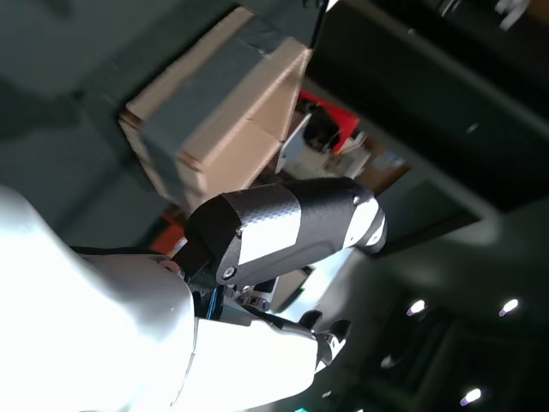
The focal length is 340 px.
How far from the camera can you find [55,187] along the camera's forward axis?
0.995 ft

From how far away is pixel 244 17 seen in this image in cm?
37.7

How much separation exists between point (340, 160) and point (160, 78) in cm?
383.9

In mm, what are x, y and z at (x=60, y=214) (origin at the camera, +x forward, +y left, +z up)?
(333, 215, -6)

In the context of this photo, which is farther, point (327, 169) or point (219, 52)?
point (327, 169)

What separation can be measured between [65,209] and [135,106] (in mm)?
126

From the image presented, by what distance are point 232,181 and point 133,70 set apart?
0.809 feet

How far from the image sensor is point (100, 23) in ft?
0.771

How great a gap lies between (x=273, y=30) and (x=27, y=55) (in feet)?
0.822

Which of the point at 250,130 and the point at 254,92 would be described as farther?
the point at 250,130

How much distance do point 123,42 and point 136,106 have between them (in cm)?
6.5

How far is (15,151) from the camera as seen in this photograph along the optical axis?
240 millimetres

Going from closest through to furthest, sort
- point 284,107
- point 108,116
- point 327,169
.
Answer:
point 108,116
point 284,107
point 327,169

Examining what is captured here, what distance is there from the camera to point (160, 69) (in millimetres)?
330

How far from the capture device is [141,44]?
28.3 cm

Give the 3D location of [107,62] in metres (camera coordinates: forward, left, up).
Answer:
(0.263, 0.133, 0.115)

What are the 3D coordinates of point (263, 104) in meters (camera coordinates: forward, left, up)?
(0.498, 0.020, 0.153)

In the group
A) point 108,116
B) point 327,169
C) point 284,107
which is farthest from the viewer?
point 327,169

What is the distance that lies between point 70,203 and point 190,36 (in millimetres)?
208

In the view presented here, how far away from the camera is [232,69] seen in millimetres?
343

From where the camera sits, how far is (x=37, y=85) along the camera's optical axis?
0.730ft

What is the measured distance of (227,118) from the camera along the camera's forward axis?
12.65 inches

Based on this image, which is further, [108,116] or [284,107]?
[284,107]
